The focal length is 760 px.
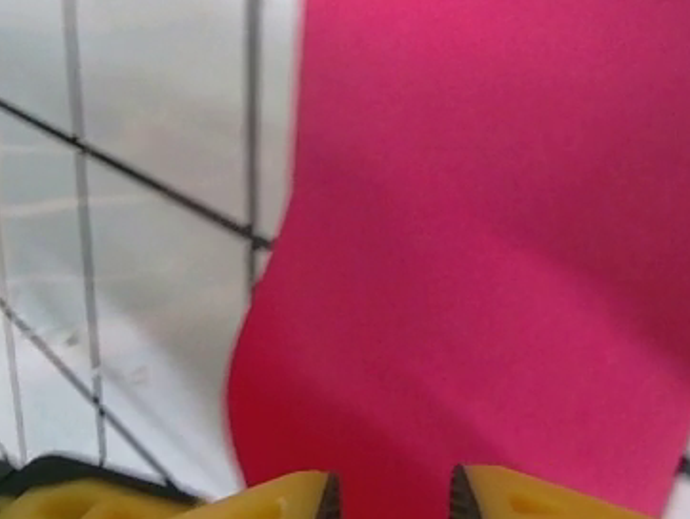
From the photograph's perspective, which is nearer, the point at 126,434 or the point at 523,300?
the point at 523,300

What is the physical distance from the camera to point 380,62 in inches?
5.32

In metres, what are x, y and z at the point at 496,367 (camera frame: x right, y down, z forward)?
(0.026, 0.018, 0.130)

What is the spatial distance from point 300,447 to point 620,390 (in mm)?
88

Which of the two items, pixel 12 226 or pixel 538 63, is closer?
pixel 538 63

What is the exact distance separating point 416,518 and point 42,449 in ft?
0.863

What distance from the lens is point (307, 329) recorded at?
0.556 feet

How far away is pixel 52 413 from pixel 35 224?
8.8 centimetres

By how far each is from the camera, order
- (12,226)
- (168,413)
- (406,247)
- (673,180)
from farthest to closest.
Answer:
(12,226), (168,413), (406,247), (673,180)

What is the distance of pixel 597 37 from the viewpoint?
0.101 meters

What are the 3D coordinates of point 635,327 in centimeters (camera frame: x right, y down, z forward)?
(4.2, 1.0, 10.7)

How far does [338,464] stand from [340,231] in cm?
5.3

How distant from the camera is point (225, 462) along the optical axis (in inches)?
8.58

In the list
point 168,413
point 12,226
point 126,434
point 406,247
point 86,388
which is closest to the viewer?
point 406,247

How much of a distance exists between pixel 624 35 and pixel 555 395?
57 millimetres

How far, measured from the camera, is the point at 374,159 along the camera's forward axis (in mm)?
142

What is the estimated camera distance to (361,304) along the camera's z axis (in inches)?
6.06

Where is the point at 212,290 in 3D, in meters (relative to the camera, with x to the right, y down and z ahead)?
(-0.035, 0.008, 0.202)

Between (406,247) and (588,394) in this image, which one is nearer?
(588,394)

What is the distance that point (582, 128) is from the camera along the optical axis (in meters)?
0.107

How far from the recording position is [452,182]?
12.8 centimetres

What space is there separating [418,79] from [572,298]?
0.149 feet

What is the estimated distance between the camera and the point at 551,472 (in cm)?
12.5
